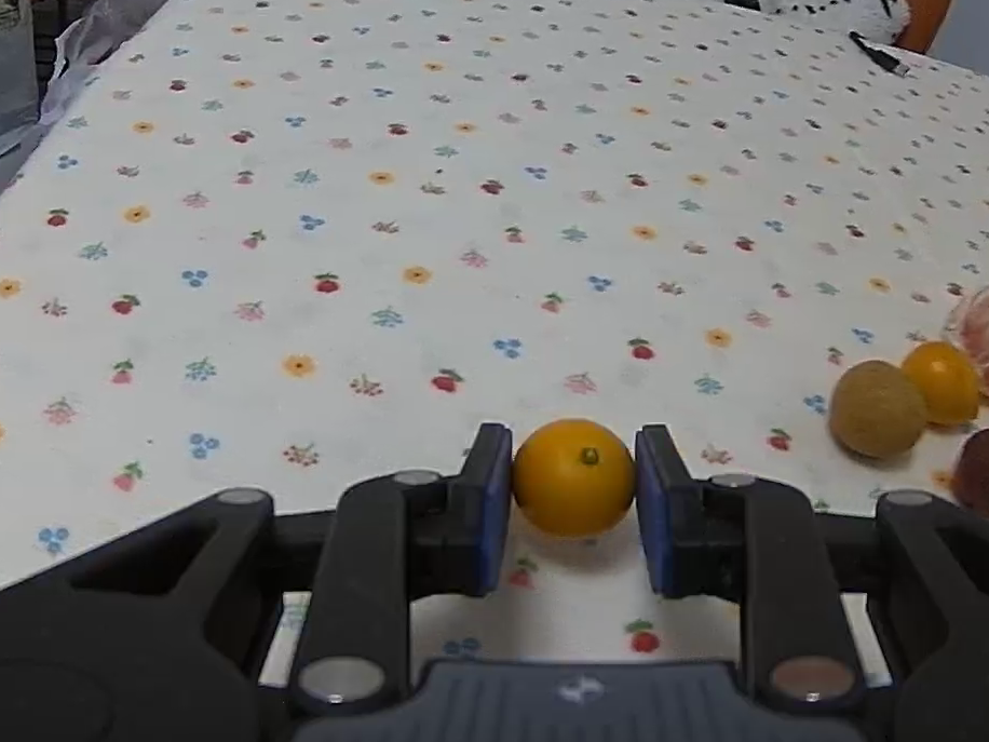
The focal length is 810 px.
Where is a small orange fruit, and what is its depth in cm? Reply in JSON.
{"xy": [571, 466], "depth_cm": 13.7}
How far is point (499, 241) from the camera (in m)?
0.246
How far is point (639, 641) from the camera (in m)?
0.153
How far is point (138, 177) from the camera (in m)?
0.228
